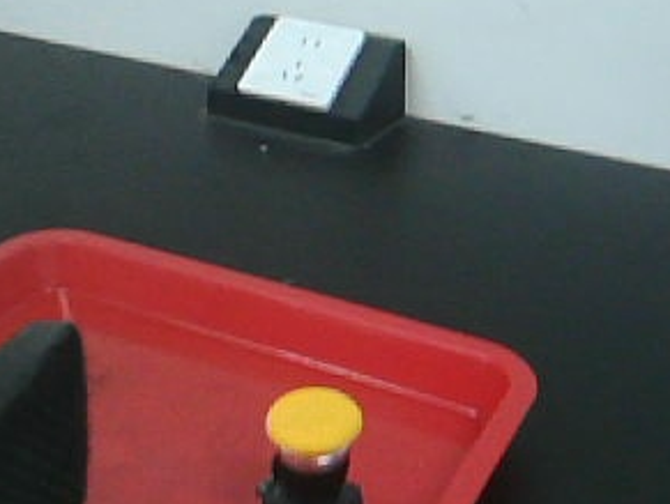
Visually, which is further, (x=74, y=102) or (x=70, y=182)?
(x=74, y=102)

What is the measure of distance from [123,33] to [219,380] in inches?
22.49

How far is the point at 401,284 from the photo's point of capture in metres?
0.73

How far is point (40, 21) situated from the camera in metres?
1.15

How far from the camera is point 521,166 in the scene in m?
0.90

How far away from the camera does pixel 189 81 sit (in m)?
1.05

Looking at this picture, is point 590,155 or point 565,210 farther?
point 590,155

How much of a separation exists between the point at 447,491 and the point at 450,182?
1.315 feet

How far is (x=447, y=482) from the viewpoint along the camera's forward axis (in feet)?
1.82

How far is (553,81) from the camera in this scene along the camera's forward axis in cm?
91.7

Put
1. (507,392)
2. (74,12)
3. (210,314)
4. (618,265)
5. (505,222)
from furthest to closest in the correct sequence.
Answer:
(74,12) > (505,222) > (618,265) > (210,314) > (507,392)

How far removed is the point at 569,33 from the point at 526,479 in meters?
0.45

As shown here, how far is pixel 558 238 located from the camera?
787 millimetres

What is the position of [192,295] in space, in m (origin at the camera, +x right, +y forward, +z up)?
(-0.081, 0.667, -0.024)

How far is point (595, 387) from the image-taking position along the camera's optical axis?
0.63 meters

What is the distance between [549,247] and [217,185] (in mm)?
251

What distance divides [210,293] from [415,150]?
1.017 ft

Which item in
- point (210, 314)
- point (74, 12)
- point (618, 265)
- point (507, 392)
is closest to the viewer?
point (507, 392)

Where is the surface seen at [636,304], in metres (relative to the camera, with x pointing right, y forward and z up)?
(0.188, 0.710, -0.033)

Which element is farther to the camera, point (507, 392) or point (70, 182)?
point (70, 182)

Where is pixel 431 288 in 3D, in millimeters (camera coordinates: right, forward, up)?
(61, 723, -23)

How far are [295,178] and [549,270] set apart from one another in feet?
0.72

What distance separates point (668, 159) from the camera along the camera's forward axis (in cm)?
89.9
